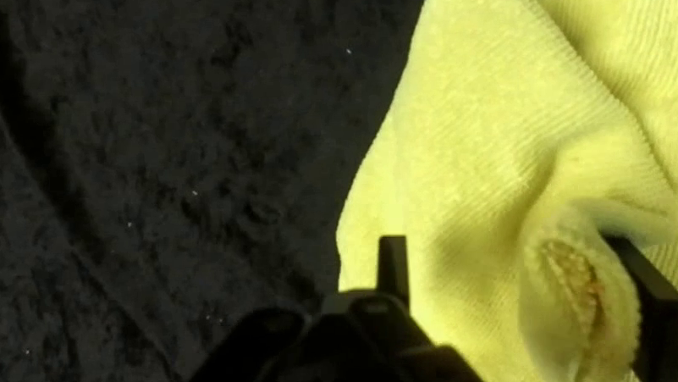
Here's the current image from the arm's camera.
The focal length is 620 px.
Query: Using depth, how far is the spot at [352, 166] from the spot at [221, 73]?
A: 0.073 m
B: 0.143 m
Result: A
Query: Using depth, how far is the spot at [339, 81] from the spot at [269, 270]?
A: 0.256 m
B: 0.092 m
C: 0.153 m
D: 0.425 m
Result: B
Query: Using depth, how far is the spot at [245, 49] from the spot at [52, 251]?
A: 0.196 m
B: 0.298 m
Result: A
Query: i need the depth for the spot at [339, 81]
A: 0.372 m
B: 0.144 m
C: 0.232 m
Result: C
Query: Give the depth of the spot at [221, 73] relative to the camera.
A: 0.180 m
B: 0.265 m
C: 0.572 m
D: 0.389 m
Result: B
